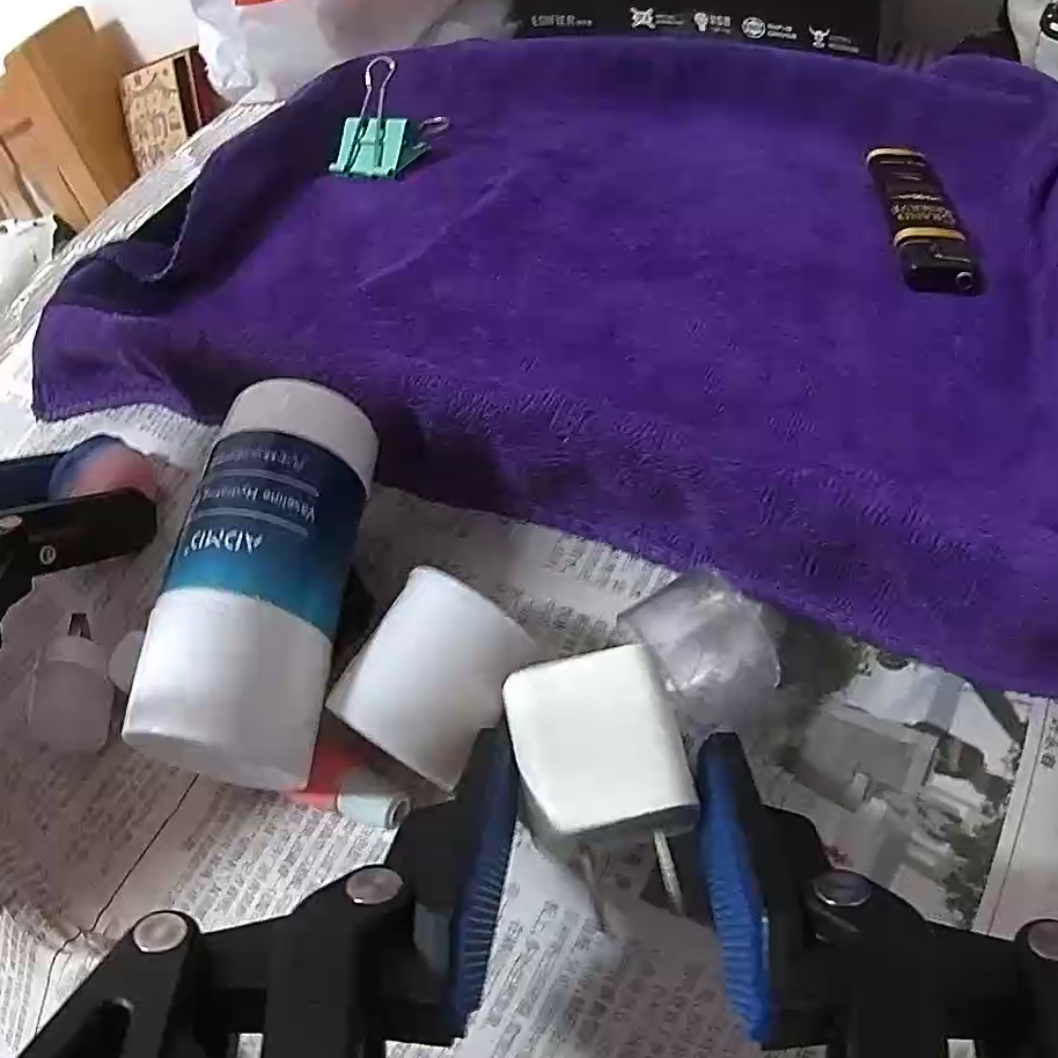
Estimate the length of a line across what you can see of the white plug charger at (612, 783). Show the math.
Real size ~ 2.6 cm
Opposite edges: (523, 804), (689, 767)
Apparent size = sqrt((689 - 523)**2 + (804 - 767)**2) = 170 px
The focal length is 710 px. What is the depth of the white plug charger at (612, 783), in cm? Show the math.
Distance = focal length * real size / apparent size = 710 * 2.6 / 170 = 10.9 cm
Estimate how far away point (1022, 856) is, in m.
0.11
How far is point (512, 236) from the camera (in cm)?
21.5
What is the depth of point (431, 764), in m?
0.12
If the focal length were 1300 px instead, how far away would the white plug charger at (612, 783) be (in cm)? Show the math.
Distance = focal length * real size / apparent size = 1300 * 2.6 / 170 = 19.9 cm
